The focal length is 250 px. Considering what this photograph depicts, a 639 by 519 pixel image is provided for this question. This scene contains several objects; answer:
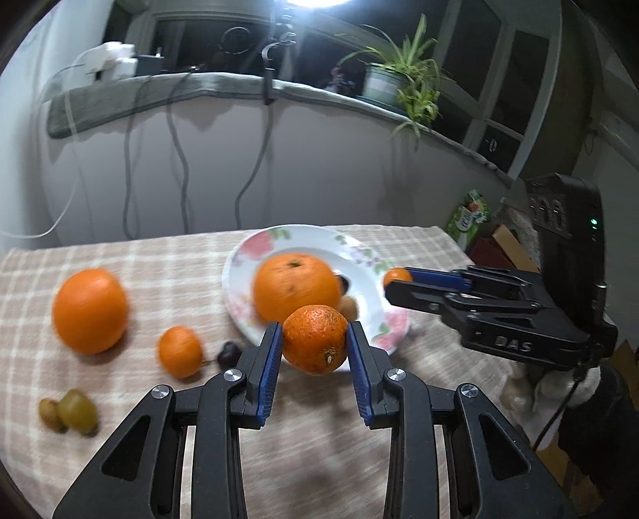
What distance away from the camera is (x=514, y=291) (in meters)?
0.14

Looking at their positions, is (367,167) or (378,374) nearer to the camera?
(378,374)

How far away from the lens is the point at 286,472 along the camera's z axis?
0.391 feet

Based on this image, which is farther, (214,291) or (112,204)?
(112,204)

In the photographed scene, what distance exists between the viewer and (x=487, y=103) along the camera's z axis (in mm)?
1315

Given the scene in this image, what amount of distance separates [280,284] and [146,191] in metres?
0.38

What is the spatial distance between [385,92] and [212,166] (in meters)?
0.43

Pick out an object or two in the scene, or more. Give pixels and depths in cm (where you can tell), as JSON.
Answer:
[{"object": "green kiwi", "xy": [78, 411]}, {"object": "floor", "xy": [588, 494]}, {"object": "potted plant", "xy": [395, 88]}, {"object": "medium mandarin", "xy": [316, 339], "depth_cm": 11.4}, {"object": "dark plum", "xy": [229, 353], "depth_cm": 16.4}, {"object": "floral plate", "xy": [376, 308], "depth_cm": 24.1}]

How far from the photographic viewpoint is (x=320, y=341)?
0.375ft

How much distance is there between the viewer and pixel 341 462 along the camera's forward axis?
13.2 cm

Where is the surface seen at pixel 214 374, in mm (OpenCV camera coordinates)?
(-77, 84, 164)

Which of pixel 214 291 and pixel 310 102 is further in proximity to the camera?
pixel 310 102

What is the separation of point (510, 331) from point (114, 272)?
327 millimetres

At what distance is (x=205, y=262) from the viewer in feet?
0.82

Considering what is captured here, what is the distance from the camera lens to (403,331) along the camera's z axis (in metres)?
0.20

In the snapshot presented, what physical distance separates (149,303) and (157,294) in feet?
0.04

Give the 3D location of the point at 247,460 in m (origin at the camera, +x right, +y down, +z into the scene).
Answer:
(-0.045, 0.129, 0.120)

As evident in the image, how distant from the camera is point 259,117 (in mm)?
367
